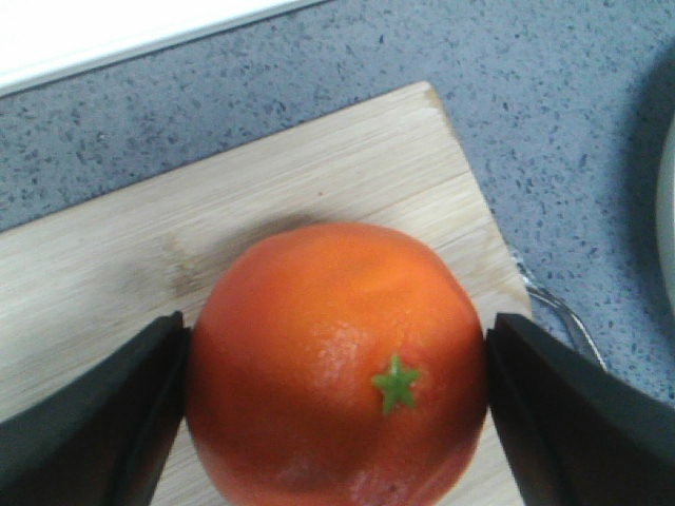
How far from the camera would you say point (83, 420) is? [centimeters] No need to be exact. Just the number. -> 7
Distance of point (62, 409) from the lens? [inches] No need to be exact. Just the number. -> 3
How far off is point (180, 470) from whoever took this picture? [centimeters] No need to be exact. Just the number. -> 14
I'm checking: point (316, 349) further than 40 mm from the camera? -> Yes.
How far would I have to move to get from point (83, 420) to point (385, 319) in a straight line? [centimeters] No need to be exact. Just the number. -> 5
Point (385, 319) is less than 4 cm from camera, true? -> No.
